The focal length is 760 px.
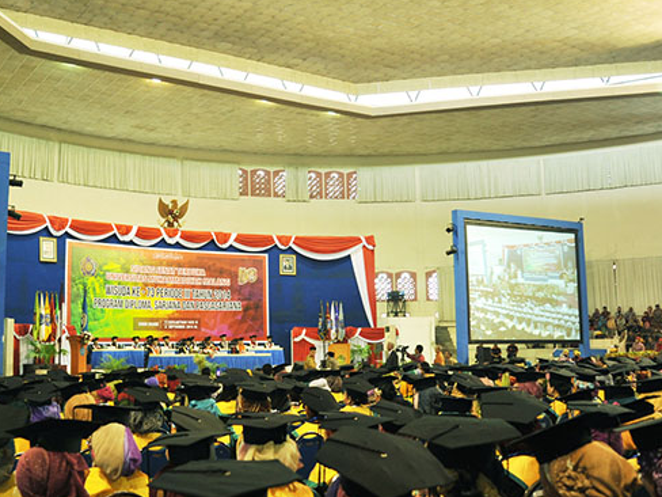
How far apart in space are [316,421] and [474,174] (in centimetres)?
2180

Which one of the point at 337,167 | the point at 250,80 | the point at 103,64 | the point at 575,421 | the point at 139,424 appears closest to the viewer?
the point at 575,421

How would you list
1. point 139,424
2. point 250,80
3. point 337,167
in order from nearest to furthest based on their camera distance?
1. point 139,424
2. point 250,80
3. point 337,167

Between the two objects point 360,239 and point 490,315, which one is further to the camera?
point 360,239

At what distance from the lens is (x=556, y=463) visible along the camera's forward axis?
232 centimetres

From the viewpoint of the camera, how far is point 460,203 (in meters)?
25.7

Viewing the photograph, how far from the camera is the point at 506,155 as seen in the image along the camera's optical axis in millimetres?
25361

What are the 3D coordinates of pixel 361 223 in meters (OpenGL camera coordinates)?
(0.97, 0.83, -25.52)

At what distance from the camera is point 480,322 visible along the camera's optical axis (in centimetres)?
1700

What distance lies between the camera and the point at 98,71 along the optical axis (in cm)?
1643

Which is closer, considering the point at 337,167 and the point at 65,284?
the point at 65,284

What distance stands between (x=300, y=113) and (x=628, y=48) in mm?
7928

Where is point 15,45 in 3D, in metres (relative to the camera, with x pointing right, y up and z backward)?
(-6.23, 4.02, -14.48)

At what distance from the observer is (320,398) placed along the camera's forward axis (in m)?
5.40

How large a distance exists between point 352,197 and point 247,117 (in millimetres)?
6091

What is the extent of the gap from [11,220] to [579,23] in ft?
43.1

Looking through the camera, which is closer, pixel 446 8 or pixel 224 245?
pixel 446 8

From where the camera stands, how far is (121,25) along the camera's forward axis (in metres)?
15.8

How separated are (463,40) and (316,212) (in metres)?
8.87

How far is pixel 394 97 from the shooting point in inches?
816

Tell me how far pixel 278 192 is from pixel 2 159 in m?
14.1

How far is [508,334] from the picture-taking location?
1727 cm

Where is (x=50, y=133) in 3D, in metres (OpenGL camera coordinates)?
(-7.82, 3.21, -20.62)
